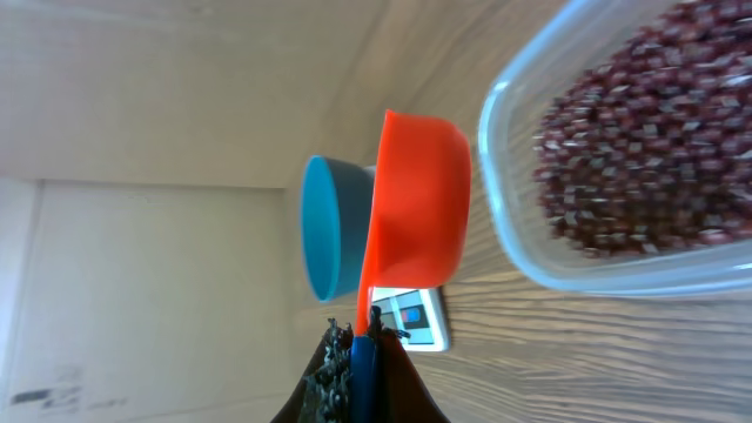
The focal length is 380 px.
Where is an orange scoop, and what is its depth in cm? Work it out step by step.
Pixel: (424, 163)
Edges: (370, 222), (464, 235)
Span in pixels = sqrt((464 - 370)**2 + (235 - 222)**2) = 95 px
Real span ~ 2.8 cm
Distance = focal length * real span / span in pixels = 380 * 2.8 / 95 = 11.2 cm
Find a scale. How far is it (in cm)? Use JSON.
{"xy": [411, 306], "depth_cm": 40.6}
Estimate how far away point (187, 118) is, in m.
0.726
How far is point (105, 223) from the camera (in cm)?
101.9
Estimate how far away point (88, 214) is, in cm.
100.7
